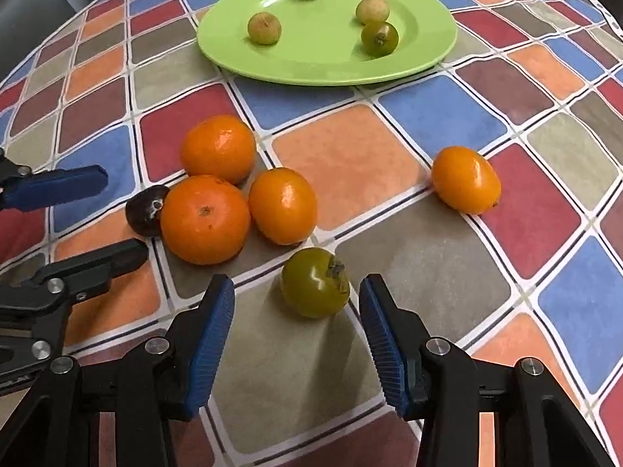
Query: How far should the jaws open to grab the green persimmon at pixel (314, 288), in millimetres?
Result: Best guess: 26 mm.
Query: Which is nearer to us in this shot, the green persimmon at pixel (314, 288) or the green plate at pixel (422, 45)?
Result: Closer: the green persimmon
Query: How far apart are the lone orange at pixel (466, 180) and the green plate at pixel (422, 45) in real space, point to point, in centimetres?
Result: Just about 13.1 cm.
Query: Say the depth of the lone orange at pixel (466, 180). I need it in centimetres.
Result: It's roughly 14.1 cm from the lens.
